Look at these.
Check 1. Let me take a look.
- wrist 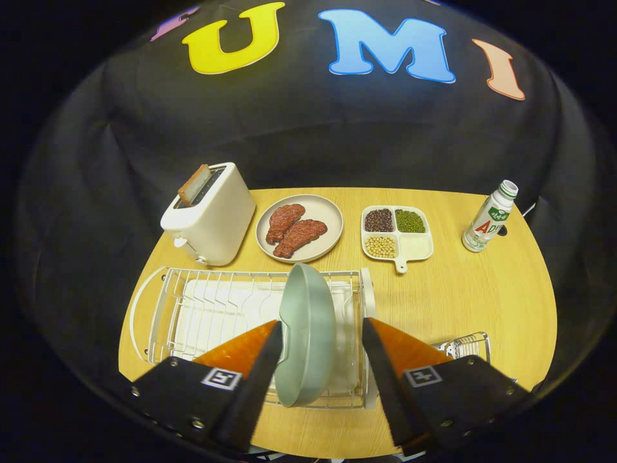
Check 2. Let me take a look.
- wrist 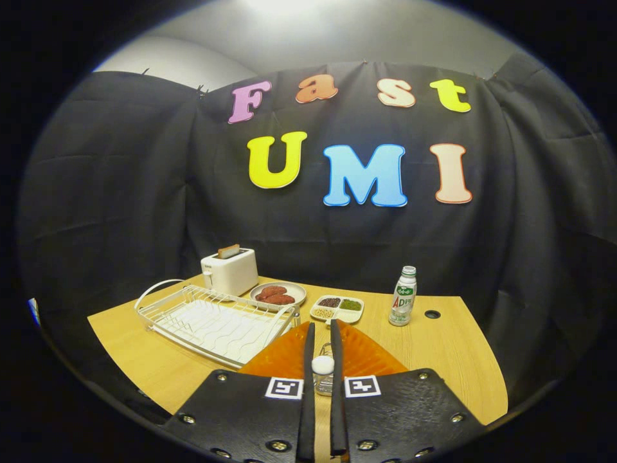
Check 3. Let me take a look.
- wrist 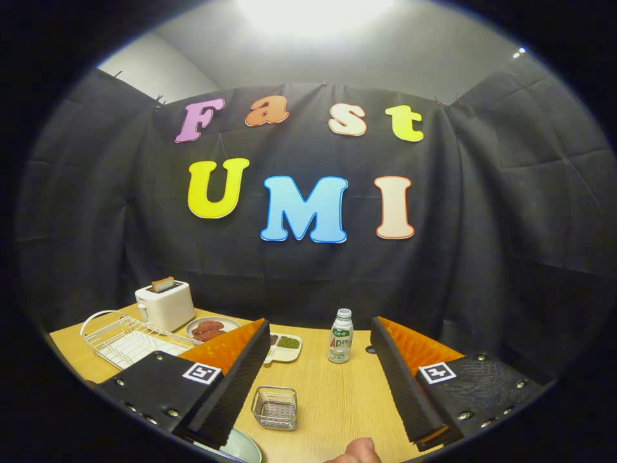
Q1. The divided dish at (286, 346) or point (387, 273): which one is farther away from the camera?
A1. Point (387, 273).

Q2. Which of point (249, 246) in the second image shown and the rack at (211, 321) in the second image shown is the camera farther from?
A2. Point (249, 246) in the second image shown.

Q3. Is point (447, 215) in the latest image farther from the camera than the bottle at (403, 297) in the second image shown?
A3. Yes.

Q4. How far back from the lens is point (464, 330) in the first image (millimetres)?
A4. 254 mm.

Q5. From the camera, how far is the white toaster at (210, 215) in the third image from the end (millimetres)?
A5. 362 mm.

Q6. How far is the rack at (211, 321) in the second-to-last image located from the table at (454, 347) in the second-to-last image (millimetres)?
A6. 659 mm.

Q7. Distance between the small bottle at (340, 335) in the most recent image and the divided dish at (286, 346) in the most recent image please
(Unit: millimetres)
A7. 195 mm.

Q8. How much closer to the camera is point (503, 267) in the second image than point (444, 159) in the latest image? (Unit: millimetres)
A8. 185 mm.

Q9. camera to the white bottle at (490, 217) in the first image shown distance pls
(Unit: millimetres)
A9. 285 mm.

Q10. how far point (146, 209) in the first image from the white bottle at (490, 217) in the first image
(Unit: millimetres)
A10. 1143 mm.

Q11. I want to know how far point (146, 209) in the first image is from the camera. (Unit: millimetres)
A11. 718 mm.

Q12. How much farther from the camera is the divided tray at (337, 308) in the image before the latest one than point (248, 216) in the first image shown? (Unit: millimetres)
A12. 94 mm.

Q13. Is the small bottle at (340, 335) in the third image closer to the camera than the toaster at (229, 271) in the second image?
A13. Yes.

